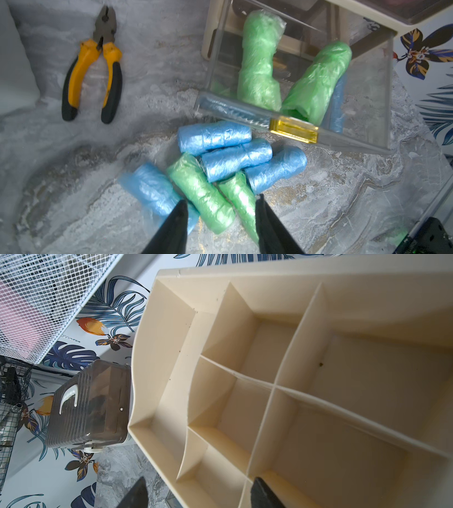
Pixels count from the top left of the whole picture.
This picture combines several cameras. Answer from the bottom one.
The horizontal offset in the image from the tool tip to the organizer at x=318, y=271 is 5.0 centimetres right.
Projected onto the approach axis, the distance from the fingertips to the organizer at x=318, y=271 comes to 3.0 centimetres.
